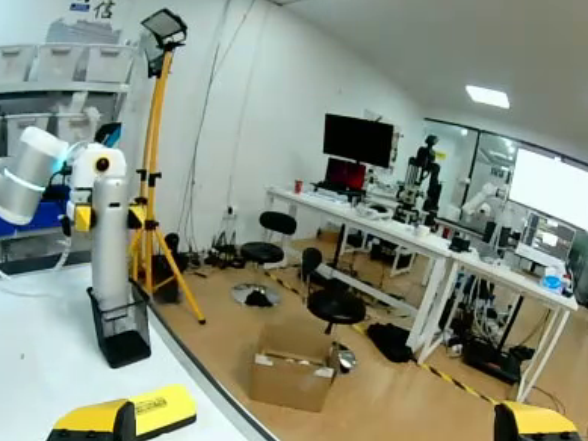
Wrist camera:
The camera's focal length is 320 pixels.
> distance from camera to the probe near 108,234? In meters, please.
About 0.34 m.
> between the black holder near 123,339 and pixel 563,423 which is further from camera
The black holder near 123,339.
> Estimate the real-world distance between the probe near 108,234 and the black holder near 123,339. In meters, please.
About 0.16 m.
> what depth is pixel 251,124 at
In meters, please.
About 3.04 m.
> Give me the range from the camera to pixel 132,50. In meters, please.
About 1.55 m.
